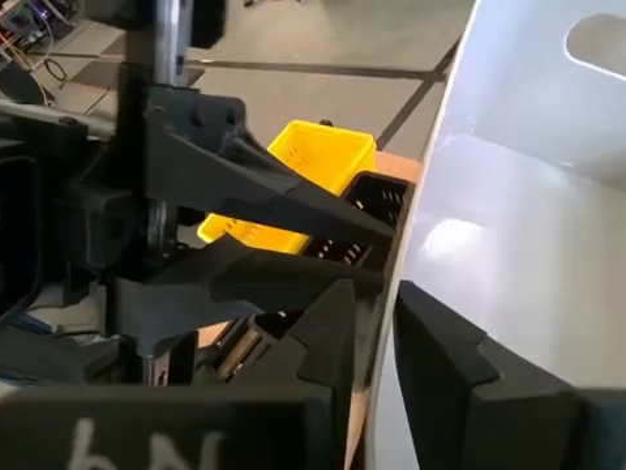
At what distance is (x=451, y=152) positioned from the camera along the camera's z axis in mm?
242

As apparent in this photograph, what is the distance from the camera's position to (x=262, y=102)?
8.856 ft

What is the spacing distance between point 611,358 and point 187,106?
0.743ft

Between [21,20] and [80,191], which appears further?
[21,20]

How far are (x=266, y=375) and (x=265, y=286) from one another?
88 millimetres

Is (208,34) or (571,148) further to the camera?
(571,148)

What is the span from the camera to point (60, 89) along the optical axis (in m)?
4.089

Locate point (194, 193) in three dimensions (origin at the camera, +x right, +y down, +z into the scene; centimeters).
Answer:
(-3.9, -1.4, 14.3)

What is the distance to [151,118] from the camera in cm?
13.9

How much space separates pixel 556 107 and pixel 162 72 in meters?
0.203

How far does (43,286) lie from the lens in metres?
0.141

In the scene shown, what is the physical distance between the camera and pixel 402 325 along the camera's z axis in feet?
0.296

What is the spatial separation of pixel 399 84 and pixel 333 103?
1.241 ft

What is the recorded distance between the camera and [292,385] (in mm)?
59

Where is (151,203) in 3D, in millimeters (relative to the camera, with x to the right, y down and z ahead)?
(-58, -12, 155)

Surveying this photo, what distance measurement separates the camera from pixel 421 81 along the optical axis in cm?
208.5

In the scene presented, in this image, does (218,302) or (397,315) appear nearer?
(397,315)

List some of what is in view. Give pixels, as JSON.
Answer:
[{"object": "white basket", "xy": [539, 250]}]
